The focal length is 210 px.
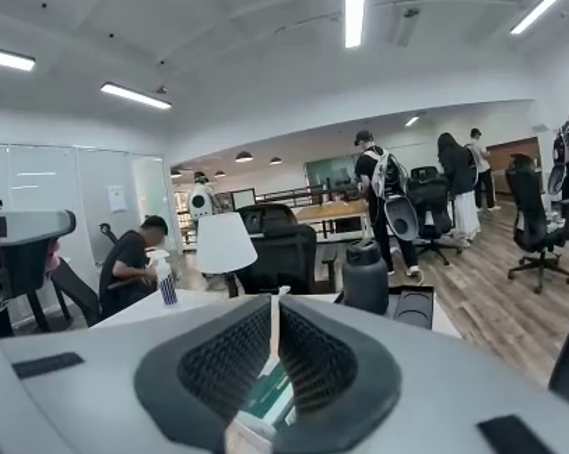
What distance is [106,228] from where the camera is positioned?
8.751ft

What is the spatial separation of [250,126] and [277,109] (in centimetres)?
59.4

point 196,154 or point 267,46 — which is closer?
point 267,46

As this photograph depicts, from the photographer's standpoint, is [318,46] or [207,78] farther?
[207,78]

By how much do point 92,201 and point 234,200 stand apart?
2.38 meters

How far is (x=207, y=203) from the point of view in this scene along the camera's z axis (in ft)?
9.02

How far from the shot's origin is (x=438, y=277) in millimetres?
1983

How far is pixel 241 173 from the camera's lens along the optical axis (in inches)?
216.68

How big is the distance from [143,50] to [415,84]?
4.52 m

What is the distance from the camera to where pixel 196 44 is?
241.0 centimetres

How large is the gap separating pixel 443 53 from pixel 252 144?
3984 millimetres

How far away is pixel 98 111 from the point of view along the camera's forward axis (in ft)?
8.63

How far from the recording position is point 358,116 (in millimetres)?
3143

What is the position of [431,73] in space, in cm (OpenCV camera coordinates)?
(257.4, -252.2, 263.3)

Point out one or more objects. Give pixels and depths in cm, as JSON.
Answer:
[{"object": "green holder", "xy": [277, 389], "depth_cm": 34.2}]

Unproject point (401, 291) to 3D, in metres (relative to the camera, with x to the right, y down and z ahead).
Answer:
(0.392, 0.224, 0.666)

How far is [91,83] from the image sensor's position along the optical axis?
7.394 ft

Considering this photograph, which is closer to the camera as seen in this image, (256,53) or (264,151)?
(256,53)
